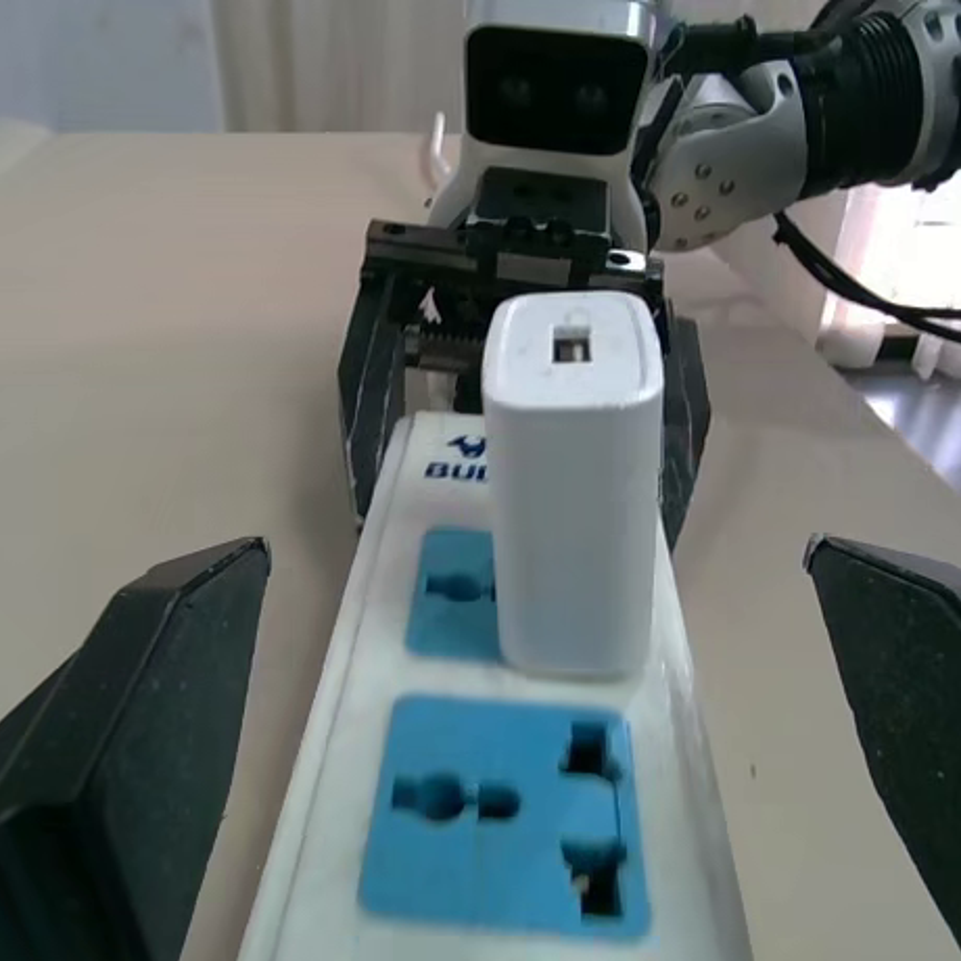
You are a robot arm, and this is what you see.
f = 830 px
Planning a pinch grasp on the white charger: how wide is it? Use a full sentence.
The physical width of the white charger comes out to 2.2 centimetres.
Can you measure the power strip at [498, 830] to the white charger at [573, 364]? Use a full sentence.
The 3D distance between the power strip at [498, 830] and the white charger at [573, 364] comes to 6.1 centimetres.
Find the depth of the power strip. Use a full sentence.
The range from the camera to the power strip is 10.5 centimetres.
